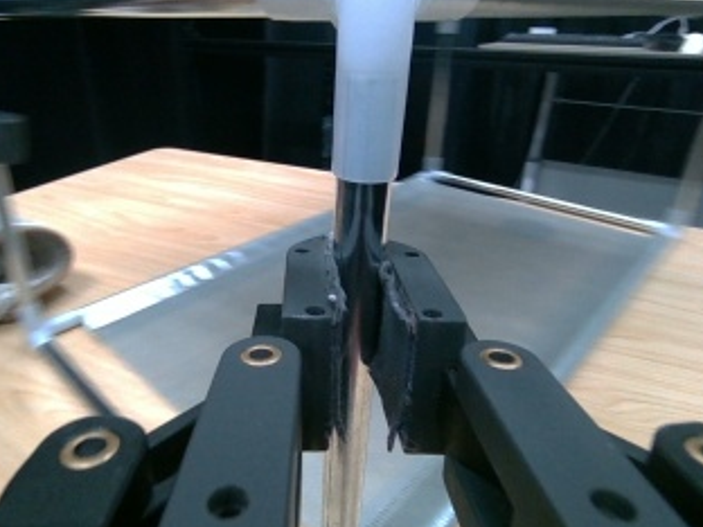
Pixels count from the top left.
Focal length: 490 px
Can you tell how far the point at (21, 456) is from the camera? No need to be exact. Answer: 225 millimetres
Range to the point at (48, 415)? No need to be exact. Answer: 249 millimetres
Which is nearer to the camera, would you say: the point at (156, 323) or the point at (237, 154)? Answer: The point at (156, 323)
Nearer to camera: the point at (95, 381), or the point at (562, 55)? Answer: The point at (95, 381)
